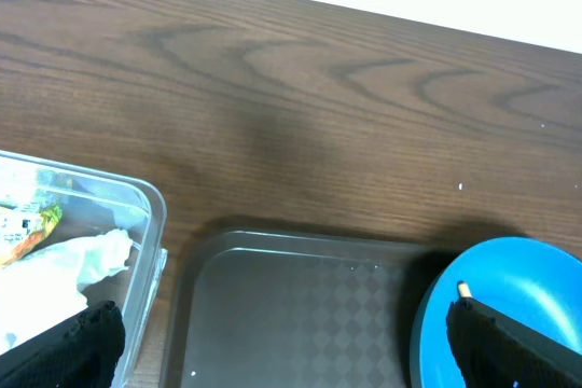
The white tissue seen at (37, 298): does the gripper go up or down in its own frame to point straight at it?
down

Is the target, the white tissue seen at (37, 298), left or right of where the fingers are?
left

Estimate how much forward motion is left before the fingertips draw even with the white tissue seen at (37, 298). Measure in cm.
10.3 cm

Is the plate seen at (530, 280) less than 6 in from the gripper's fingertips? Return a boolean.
false

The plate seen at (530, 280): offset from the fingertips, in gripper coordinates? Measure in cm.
22.1 cm right, 13.3 cm down, 17.3 cm forward

